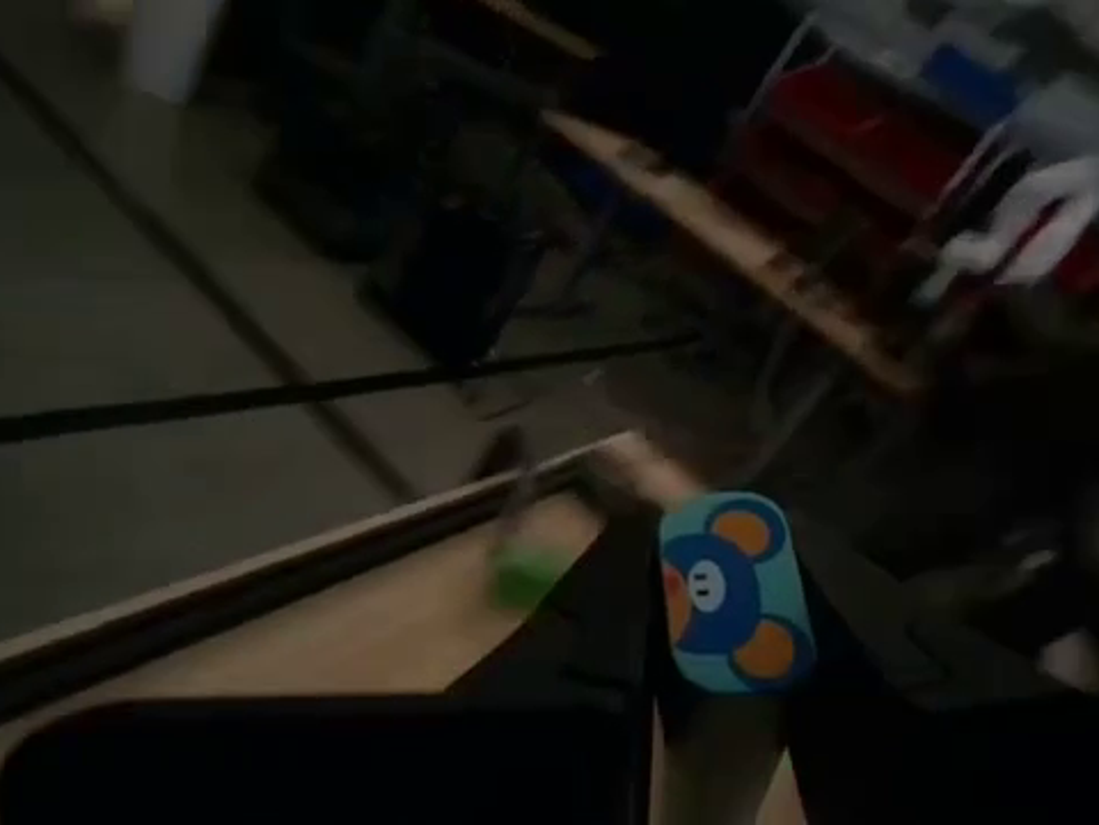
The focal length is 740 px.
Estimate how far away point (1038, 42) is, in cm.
357.0
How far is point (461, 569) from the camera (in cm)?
55.1
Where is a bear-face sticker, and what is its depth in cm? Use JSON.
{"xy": [729, 599], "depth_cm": 8.5}
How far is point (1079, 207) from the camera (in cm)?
223.5
